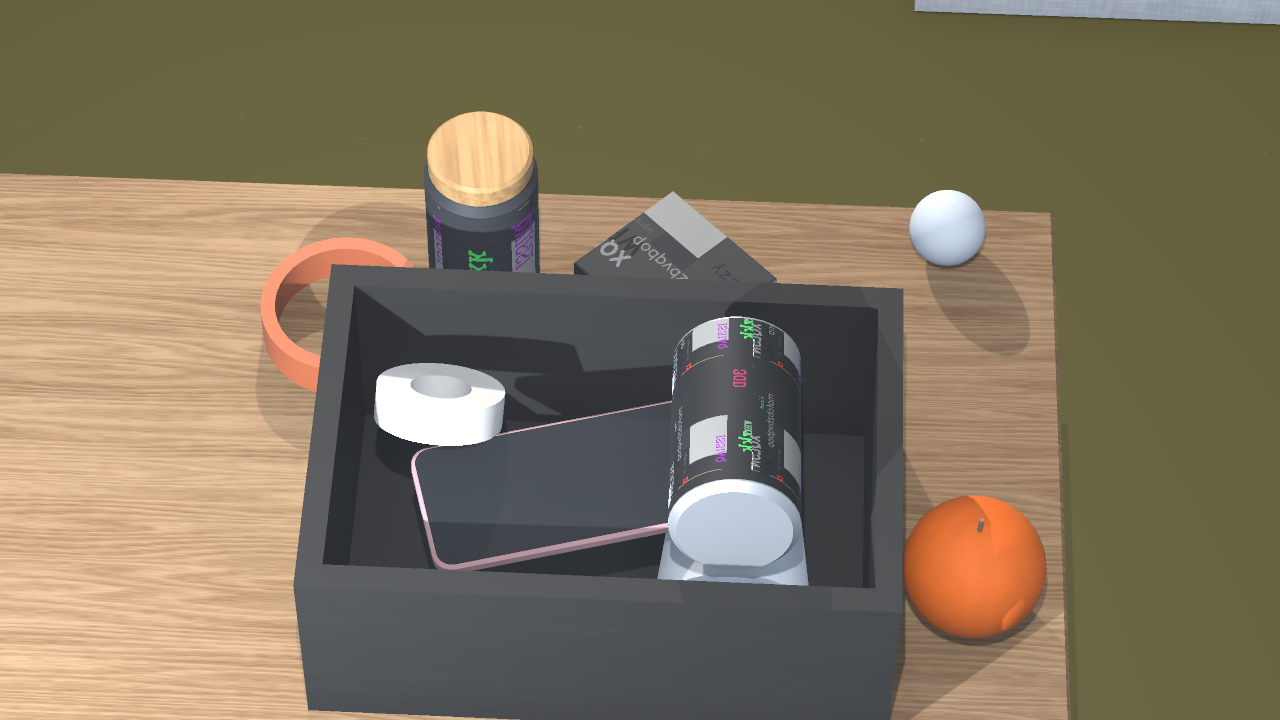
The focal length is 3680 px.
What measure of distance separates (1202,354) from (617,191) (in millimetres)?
541

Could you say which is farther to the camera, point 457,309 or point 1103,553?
point 1103,553

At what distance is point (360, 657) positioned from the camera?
1.866 m

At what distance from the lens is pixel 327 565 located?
1.821 metres

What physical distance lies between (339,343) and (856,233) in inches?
13.70

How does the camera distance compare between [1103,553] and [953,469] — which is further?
[1103,553]

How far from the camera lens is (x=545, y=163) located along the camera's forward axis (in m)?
3.328

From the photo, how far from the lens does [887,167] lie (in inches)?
131.10

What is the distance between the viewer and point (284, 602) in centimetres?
194.9

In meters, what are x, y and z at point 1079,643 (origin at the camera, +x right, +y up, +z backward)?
(0.362, -0.234, -3.035)

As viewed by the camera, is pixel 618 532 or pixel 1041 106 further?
pixel 1041 106

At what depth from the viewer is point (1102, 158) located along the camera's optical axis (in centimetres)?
333.9

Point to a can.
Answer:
[735,444]

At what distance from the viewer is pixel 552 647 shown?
184.9cm

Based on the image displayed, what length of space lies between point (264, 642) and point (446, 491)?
0.138 m

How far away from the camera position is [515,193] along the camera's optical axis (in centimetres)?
195.7

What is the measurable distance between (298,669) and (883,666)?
0.310m

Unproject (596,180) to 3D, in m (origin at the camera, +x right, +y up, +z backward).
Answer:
(-0.039, 0.162, -3.317)
